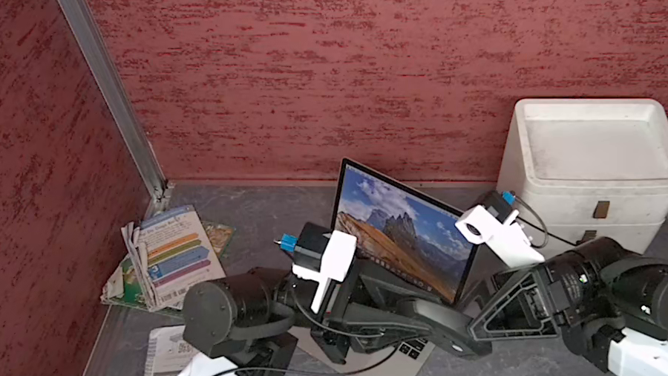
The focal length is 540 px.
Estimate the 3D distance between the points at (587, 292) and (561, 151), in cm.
48.2
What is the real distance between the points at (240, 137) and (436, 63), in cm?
45.5
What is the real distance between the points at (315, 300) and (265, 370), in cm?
12.0
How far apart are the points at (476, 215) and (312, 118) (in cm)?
69.6
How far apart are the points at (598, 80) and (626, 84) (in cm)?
5.7
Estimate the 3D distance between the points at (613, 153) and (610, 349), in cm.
50.4
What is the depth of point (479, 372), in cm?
94.3
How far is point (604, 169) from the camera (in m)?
0.931
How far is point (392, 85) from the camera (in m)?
1.066
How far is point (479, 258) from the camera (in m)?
0.932
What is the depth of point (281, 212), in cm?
118.3
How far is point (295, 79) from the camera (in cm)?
105.6
